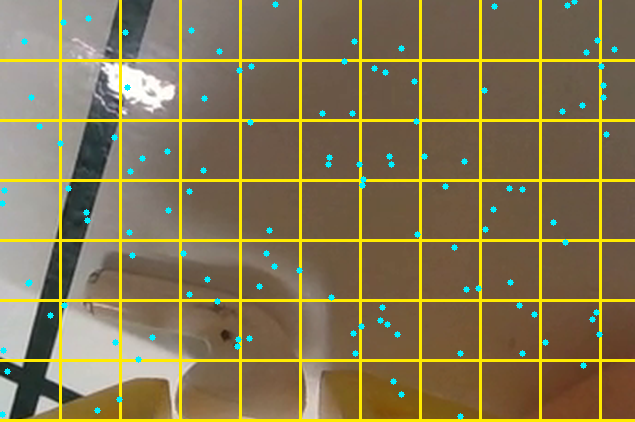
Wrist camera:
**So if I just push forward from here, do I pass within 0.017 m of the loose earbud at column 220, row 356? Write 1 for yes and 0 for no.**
1

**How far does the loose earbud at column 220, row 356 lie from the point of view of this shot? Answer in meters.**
0.094 m

